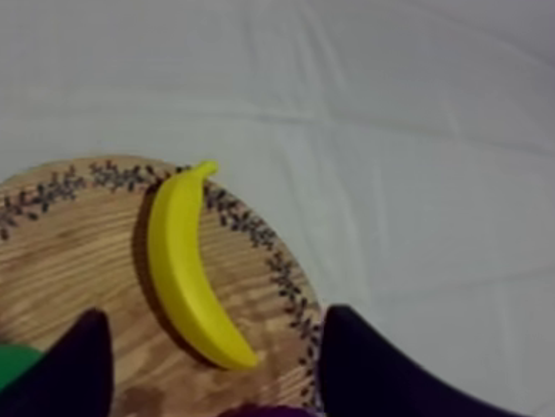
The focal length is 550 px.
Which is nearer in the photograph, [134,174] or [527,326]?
[134,174]

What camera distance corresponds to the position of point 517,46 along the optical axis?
947mm

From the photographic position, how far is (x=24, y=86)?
38.8cm

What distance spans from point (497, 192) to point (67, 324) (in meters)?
0.571

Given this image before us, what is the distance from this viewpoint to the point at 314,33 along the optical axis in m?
0.611

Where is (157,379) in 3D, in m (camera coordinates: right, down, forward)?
(-0.084, 0.122, 0.374)

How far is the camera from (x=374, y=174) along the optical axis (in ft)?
1.882

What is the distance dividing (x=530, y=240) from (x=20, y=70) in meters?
0.653

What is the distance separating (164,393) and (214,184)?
0.557ft

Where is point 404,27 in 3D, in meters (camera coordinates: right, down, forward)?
(0.182, -0.252, 0.733)

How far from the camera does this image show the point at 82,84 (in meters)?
0.418

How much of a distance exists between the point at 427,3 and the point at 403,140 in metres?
0.287

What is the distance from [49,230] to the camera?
0.355 meters

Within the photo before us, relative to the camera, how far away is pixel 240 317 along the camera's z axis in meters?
0.423

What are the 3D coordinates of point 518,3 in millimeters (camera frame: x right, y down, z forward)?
(408, -338, 811)

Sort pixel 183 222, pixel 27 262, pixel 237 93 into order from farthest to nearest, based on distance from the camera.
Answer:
pixel 237 93 → pixel 183 222 → pixel 27 262

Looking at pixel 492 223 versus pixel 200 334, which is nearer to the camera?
pixel 200 334

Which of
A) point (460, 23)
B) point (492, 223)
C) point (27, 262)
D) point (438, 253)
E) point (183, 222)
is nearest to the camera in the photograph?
point (27, 262)

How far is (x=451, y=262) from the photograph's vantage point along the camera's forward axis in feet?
1.937

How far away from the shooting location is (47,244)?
0.352 m

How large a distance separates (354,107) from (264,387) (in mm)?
323

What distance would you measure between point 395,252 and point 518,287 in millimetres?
221

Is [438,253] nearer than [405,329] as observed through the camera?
No
